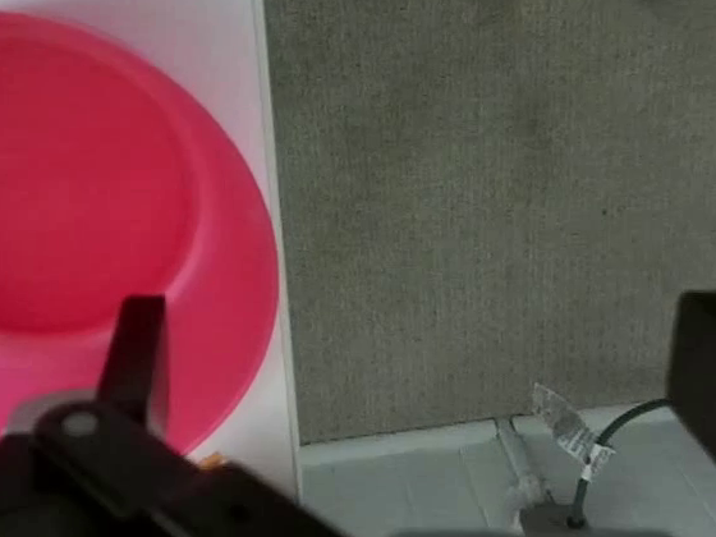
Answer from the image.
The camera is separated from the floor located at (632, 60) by 103.6 cm.
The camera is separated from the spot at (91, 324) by 24.6 cm.
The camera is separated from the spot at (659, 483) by 111.9 cm.
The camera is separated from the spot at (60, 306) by 24.2 cm.
